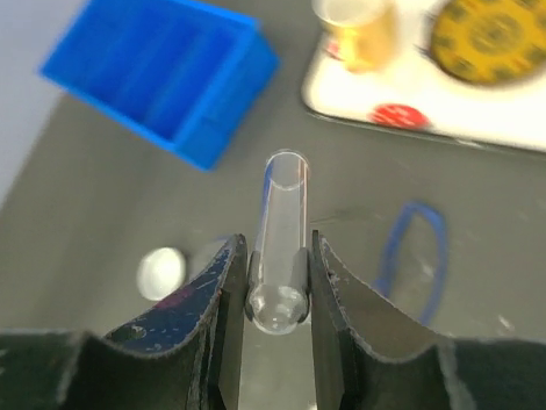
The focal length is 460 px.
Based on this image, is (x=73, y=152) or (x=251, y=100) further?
(x=73, y=152)

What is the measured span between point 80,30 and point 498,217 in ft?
2.213

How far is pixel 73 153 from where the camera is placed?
29.69 inches

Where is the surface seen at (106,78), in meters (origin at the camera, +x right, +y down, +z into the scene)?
(-0.261, -0.199, 0.712)

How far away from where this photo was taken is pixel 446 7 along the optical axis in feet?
1.748

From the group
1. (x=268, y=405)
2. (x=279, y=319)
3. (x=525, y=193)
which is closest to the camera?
(x=279, y=319)

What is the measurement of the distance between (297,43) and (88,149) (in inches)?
14.86

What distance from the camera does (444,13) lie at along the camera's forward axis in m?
0.532

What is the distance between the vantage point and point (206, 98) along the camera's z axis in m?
0.553

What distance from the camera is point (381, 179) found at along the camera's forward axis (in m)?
0.516

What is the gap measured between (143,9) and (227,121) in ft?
0.906

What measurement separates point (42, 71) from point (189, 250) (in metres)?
0.385

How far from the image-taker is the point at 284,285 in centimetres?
13.1

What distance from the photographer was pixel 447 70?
1.672ft

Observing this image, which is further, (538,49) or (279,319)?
(538,49)

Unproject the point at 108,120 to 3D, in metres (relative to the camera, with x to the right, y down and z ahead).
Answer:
(-0.267, -0.139, 0.745)

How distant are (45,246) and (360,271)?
0.495 m

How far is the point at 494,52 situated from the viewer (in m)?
0.491

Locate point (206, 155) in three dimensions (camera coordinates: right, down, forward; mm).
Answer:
(-88, -66, 603)

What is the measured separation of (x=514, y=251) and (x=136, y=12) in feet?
2.122

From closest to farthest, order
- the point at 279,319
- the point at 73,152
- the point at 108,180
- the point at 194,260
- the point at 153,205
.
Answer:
1. the point at 279,319
2. the point at 194,260
3. the point at 153,205
4. the point at 108,180
5. the point at 73,152

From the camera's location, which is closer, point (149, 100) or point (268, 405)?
point (268, 405)

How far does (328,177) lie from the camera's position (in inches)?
21.51
